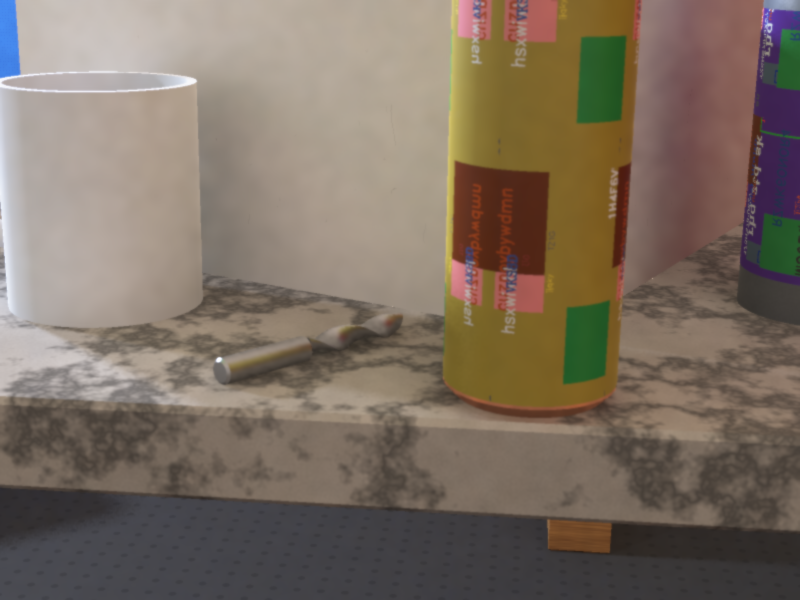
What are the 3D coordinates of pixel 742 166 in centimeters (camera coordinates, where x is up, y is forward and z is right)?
(6.6, 61.3, 16.9)

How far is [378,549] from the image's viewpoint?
2.06m

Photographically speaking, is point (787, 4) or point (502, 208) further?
point (787, 4)

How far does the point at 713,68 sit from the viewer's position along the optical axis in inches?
21.59

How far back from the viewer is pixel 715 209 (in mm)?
584

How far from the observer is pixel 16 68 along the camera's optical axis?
3.61 metres

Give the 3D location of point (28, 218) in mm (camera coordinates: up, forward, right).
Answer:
(29, 435, -130)

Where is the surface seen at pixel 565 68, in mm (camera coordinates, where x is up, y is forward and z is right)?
(62, 331, 44)

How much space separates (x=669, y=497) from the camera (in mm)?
358

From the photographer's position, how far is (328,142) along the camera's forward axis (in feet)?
1.54

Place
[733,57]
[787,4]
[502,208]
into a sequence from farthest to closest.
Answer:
[733,57]
[787,4]
[502,208]

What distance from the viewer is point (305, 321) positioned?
452mm

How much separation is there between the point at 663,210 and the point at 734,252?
2.59 inches

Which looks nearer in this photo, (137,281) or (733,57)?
(137,281)

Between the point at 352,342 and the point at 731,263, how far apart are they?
0.21 m

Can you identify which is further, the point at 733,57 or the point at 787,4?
the point at 733,57

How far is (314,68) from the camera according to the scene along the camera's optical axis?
46.6cm

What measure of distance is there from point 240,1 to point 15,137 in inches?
4.08

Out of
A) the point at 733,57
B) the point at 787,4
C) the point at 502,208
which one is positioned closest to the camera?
the point at 502,208

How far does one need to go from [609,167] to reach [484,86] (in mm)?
41

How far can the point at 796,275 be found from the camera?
0.45m

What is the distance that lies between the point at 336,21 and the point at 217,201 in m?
0.09

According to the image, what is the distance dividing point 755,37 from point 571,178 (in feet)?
0.99
